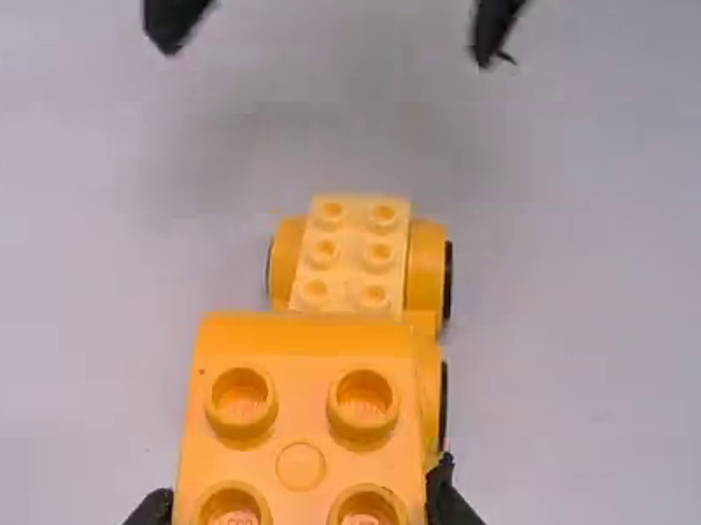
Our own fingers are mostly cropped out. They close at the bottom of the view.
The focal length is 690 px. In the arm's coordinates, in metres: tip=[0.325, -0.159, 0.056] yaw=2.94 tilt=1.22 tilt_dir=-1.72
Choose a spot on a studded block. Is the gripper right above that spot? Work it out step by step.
Studded block: at (304, 455)
Going straight down, the gripper lands at: (300, 524)
Offset right in the image ≈ 0.002 m
Offset up in the image ≈ 0.004 m
Image right, in the arm's axes = (cos(yaw), sin(yaw)) = (cos(2.94), sin(2.94)) = (-0.980, 0.200)
Image up, in the arm's axes = (-sin(yaw), cos(yaw)) = (-0.200, -0.980)
Move = offset right · image right + offset up · image up = 0.002 · (-0.980, 0.200) + 0.004 · (-0.200, -0.980) = (-0.003, -0.004) m
New position = tip + move = (0.325, -0.159) + (-0.003, -0.004) = (0.322, -0.163) m
Length of the move = √((-0.003)² + (-0.004)²) = 0.005 m
Lined up (within 0.02 m)? 0.005 < 0.02, so yes
